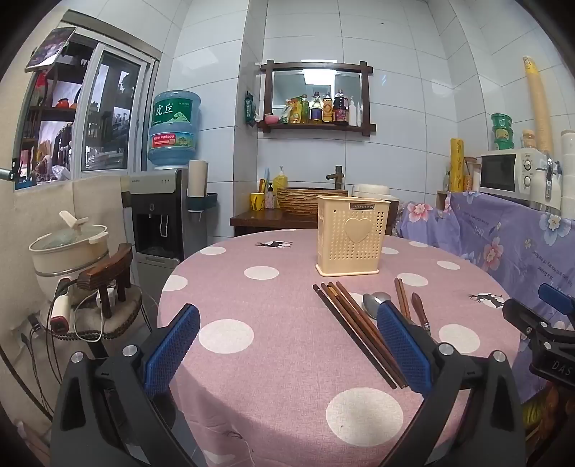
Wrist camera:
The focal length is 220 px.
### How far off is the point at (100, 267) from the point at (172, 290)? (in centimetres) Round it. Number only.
21

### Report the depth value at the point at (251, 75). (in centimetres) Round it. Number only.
108

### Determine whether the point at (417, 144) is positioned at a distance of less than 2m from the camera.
Yes.

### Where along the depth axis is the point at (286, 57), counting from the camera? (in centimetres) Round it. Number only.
118

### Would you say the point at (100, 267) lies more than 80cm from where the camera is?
No.

